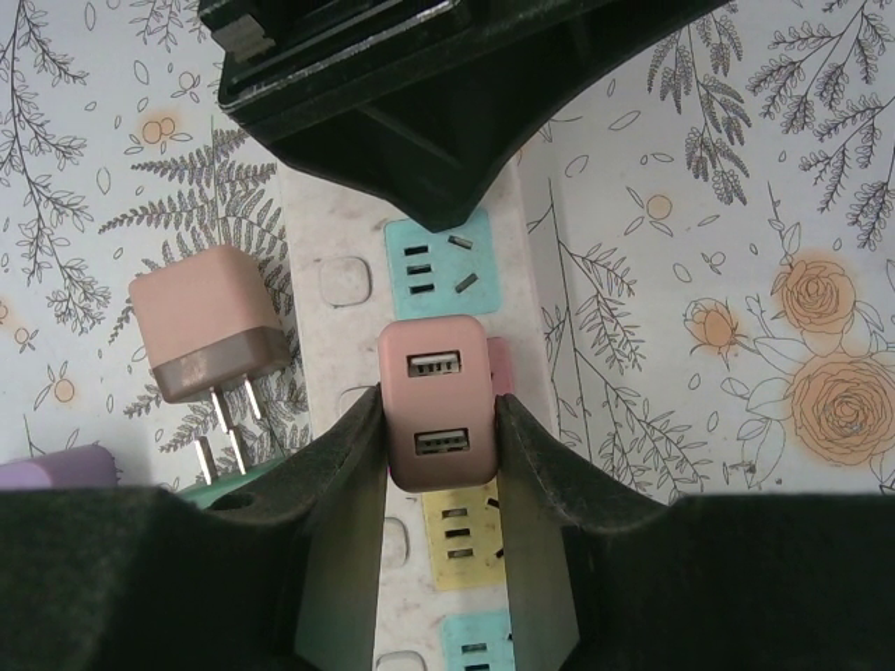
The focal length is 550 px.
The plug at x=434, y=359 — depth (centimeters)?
~12.8cm.
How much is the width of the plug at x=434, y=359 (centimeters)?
~2.5cm.
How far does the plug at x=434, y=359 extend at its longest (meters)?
~0.039m.
